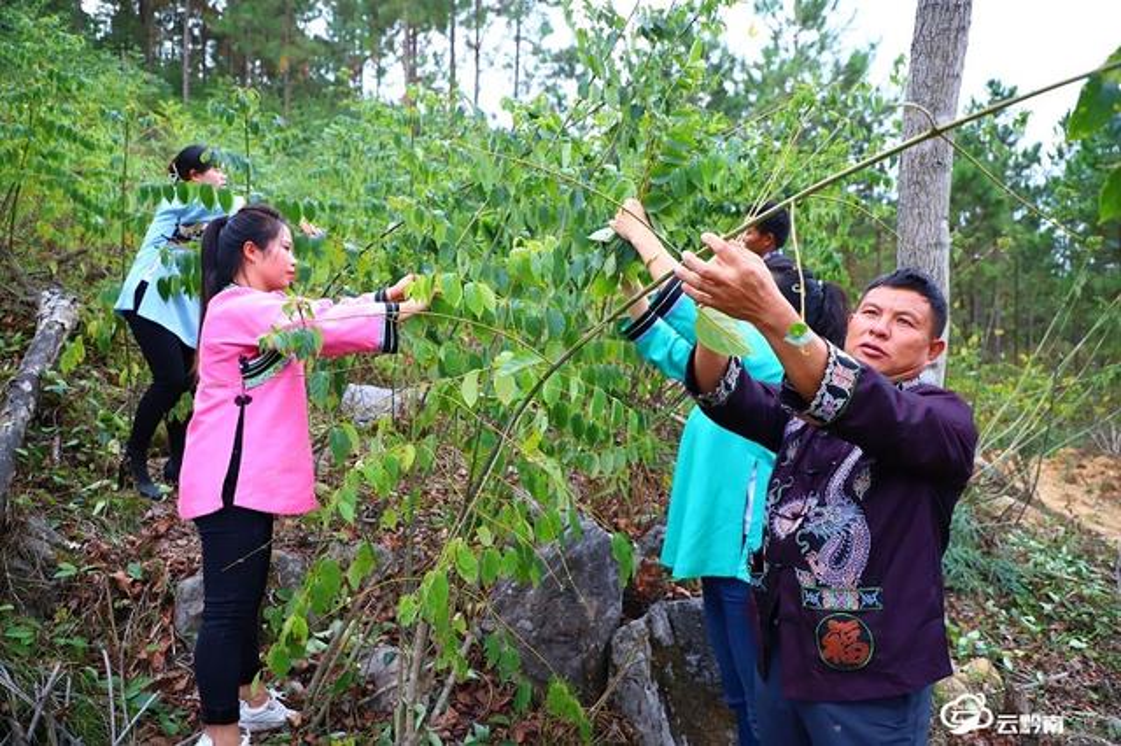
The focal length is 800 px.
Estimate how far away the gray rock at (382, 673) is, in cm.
304.1
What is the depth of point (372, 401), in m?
3.510
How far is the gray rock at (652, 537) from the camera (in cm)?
400.0
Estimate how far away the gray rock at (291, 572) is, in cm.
333.0
